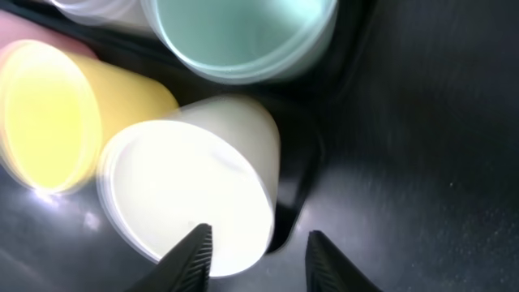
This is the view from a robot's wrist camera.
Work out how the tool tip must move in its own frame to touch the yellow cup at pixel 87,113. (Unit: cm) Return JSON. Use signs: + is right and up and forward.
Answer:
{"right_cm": -8.3, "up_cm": 3.1, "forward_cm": 4.9}
